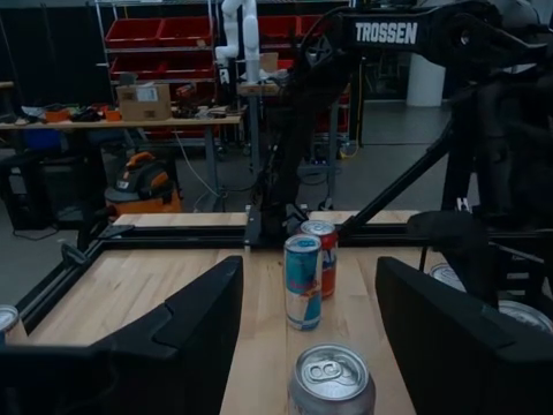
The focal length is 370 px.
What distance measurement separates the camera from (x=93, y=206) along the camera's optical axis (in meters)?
2.781

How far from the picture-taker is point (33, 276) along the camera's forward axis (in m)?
2.230

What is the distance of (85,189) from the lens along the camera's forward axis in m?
2.756

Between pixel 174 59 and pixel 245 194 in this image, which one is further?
pixel 174 59

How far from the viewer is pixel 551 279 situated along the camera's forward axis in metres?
0.322

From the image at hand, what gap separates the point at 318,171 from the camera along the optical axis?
3.157 metres

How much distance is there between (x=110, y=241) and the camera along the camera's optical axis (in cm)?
79.8

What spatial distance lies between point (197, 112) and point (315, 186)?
1135mm

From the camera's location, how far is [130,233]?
838 mm

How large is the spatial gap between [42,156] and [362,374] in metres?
3.160

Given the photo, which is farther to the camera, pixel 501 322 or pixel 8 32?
pixel 8 32

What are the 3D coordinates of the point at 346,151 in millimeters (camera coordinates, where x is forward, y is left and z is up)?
(3787, -707, 566)

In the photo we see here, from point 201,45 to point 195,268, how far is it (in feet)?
10.577

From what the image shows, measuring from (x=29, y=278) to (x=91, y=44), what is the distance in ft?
7.894

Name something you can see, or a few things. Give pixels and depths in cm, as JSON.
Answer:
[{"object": "cardboard box", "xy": [144, 103], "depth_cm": 261.0}]

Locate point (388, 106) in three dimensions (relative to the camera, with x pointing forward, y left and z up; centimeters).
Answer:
(557.7, -168.2, 150.8)

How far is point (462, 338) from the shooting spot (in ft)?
0.215

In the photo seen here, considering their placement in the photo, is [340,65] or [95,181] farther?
[95,181]
